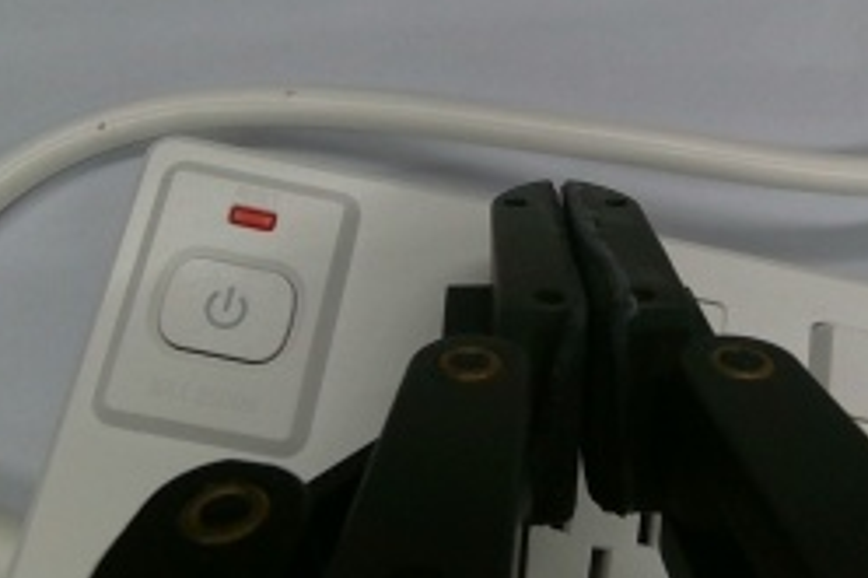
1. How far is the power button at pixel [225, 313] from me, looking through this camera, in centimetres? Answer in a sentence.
The power button at pixel [225, 313] is at a depth of 10.6 centimetres.
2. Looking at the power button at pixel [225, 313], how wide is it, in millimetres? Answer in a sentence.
A grasp on the power button at pixel [225, 313] requires a jaw opening of about 17 millimetres.
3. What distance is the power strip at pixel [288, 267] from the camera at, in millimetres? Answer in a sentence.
The power strip at pixel [288, 267] lies at roughly 109 millimetres from the camera.
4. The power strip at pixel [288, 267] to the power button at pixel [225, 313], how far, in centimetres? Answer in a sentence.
The estimated distance from the power button at pixel [225, 313] to the power strip at pixel [288, 267] is 1.1 centimetres.
